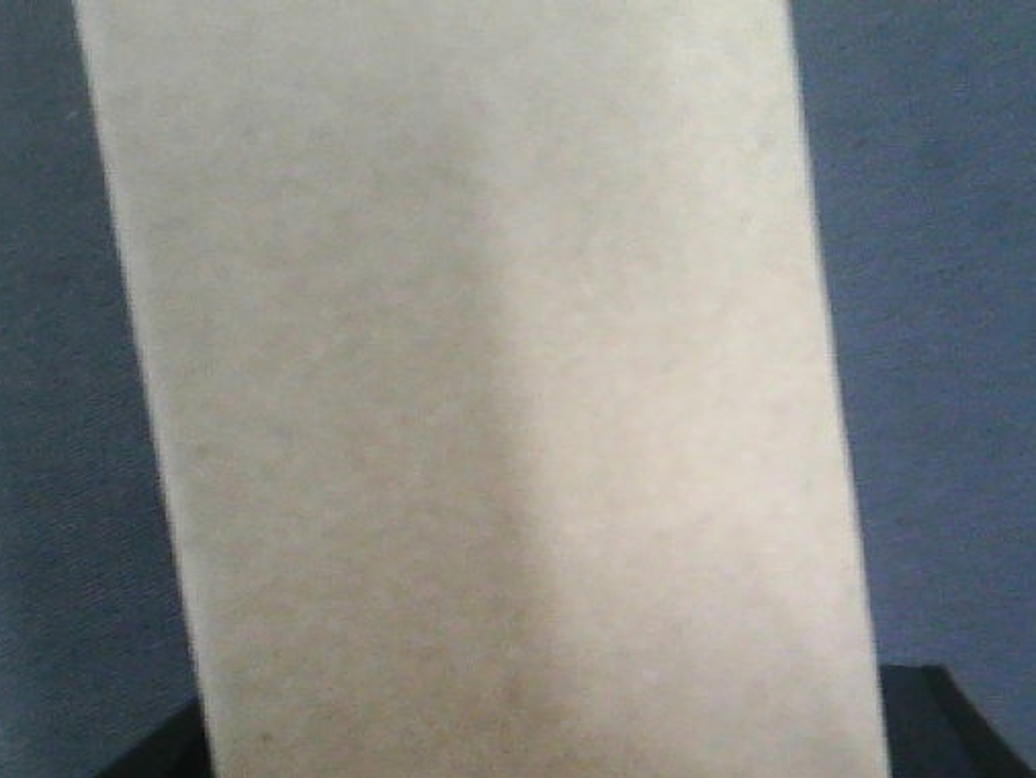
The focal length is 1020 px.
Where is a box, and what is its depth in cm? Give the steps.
Position in the image: (514, 510)
Edges: (174, 533), (843, 444)
Span in the image = √((843 − 174)² + (533 − 444)²) = 675 px
True span ≈ 5.3 cm
Depth = focal length × true span ÷ span in the image = 1020 × 5.3 ÷ 675 = 8.0 cm
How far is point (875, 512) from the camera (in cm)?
30.4
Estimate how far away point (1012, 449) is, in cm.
31.0
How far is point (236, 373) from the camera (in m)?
0.079
